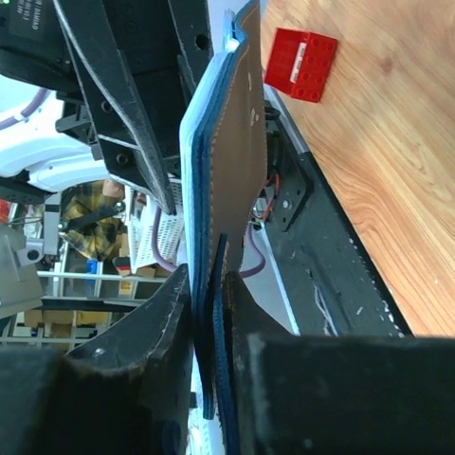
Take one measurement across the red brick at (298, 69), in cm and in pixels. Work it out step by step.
True span ≈ 6.6 cm
Endpoints: (291, 97), (308, 31)
Apparent span = √((308 - 291)² + (97 - 31)²) = 68 px
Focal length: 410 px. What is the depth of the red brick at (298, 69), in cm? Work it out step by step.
Distance = focal length × true span / apparent span = 410 × 6.6 / 68 = 39.8 cm
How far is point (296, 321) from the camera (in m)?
0.423
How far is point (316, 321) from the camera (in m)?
0.385
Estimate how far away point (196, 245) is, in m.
0.107
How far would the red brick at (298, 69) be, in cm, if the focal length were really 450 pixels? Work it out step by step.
Distance = focal length × true span / apparent span = 450 × 6.6 / 68 = 43.7 cm
